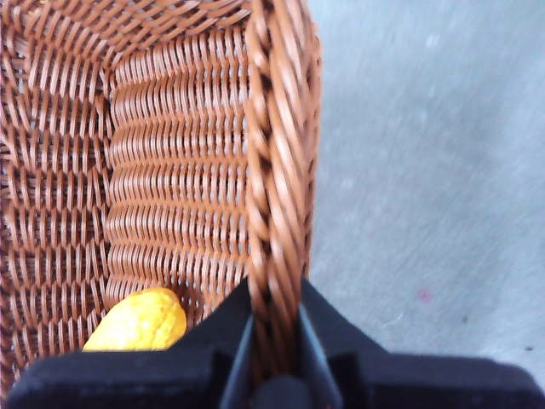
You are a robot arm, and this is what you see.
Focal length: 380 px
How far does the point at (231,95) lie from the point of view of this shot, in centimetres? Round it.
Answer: ~18 cm
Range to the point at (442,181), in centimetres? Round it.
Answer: ~37 cm
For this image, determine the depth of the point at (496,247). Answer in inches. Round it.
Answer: ~13 in
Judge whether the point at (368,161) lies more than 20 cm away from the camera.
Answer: yes
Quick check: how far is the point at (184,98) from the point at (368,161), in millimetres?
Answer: ~232 mm
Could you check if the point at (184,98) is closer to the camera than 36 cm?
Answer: yes
